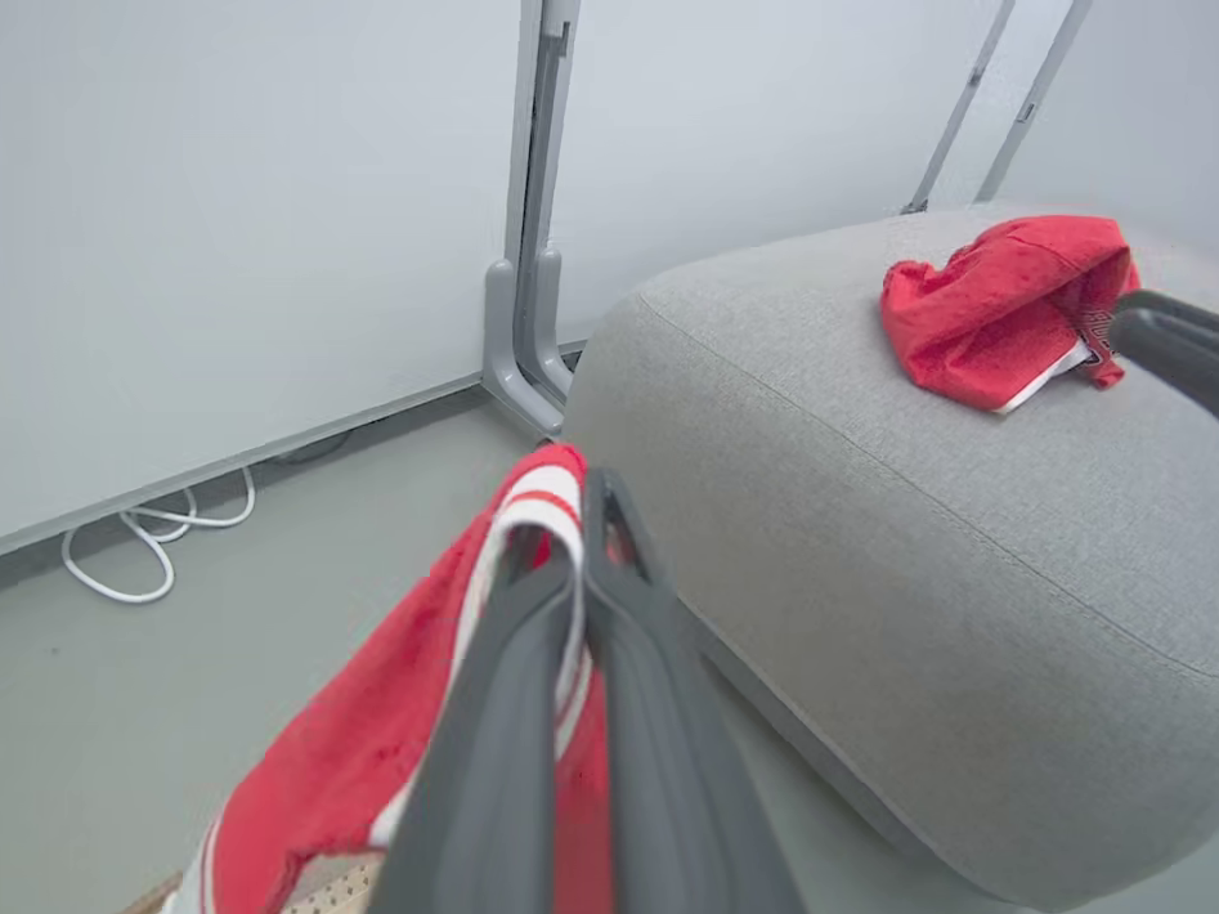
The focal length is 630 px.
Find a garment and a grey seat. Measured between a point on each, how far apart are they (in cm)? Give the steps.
Garment: at (998, 319), depth ≈ 44.1 cm
Grey seat: at (1003, 600), depth ≈ 36.2 cm
Gap across the image ≈ 18.7 cm
Depth gap = 44.1 - 36.2 = 7.9 cm
Distance = √(gap across the image² + depth gap²) = √(18.7² + 7.9²) = 20.3 cm
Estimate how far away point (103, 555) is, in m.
0.659
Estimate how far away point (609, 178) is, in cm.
83.3
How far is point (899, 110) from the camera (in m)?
1.159
